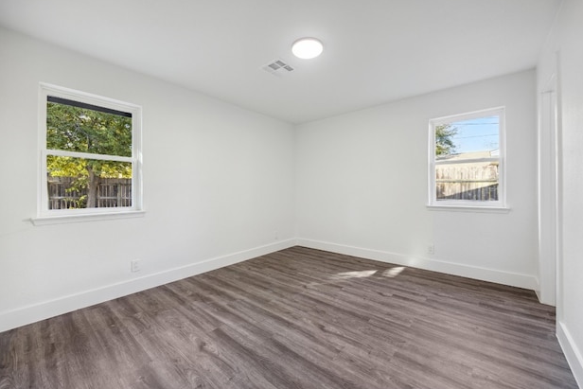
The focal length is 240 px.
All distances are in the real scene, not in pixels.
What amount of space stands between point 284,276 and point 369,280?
116 centimetres

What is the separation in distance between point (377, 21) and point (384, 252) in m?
3.27

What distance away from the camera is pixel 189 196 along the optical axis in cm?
349

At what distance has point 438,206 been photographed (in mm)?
3490

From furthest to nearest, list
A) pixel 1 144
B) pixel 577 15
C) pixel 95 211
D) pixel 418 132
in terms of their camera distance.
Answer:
pixel 418 132
pixel 95 211
pixel 1 144
pixel 577 15

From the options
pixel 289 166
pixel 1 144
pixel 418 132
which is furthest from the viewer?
pixel 289 166

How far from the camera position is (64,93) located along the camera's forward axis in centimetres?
252

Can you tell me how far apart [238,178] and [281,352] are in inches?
113

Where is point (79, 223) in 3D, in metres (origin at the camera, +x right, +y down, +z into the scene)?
(-2.20, 0.30, 2.55)

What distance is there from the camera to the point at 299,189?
530cm

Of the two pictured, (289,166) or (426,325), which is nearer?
(426,325)

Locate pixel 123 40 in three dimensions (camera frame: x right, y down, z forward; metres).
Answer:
(-1.59, -1.46, 2.30)

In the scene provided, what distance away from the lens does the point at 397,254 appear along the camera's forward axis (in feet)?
12.8

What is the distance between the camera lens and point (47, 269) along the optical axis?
7.76ft

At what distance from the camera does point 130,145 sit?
3.01 m

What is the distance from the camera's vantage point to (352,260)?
4.15 m

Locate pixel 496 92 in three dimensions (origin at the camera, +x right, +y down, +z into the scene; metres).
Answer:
(2.63, -1.31, 3.06)

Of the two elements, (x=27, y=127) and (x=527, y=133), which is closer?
(x=27, y=127)

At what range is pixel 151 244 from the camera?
3.09 m

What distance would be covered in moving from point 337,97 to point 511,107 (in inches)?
86.7

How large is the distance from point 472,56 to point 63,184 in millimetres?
4507

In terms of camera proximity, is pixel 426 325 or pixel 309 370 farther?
pixel 426 325

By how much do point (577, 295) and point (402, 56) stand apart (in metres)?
2.42
